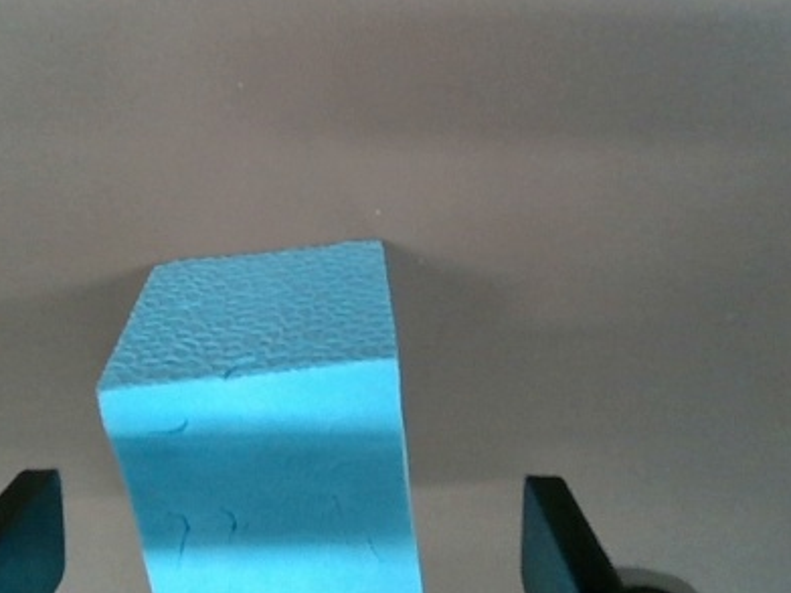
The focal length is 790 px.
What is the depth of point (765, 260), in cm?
20.7
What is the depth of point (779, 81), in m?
0.190
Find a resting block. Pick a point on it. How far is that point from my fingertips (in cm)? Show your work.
Where the fingertips would meet: at (299, 492), depth ≈ 16.4 cm
Resting block: at (249, 387), depth ≈ 14.7 cm
Forward = object depth − fingertip depth = 14.7 − 16.4 = -1.7 cm
Right of the fingertips ≈ -0.8 cm
Down from the fingertips ≈ -2.6 cm
Distance = √(forward² + right² + down²) = √((-1.7)² + (-0.8)² + (-2.6)²) = 3.2 cm
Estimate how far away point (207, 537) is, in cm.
15.7
